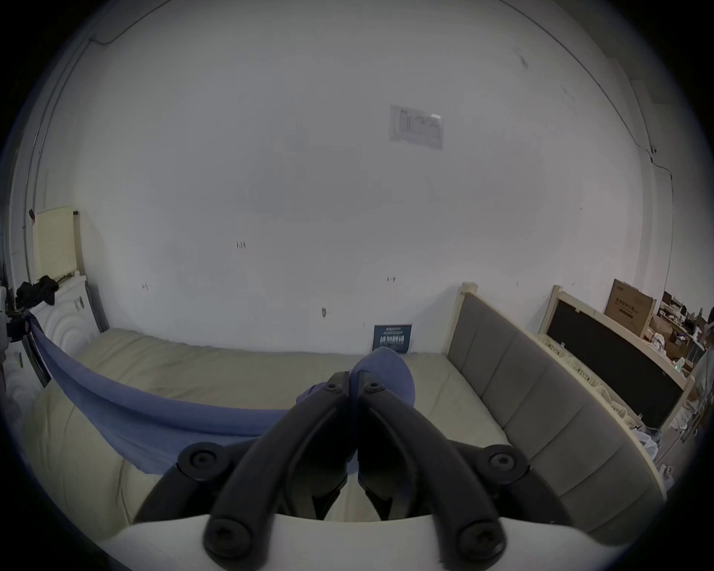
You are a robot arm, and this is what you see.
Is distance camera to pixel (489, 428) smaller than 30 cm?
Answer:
no
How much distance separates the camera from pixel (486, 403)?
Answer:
about 56 cm
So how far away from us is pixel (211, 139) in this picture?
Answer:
about 59 cm
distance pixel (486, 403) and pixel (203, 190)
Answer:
about 132 cm
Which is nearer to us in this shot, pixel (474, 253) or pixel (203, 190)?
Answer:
pixel (203, 190)
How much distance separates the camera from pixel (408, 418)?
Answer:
about 7 cm
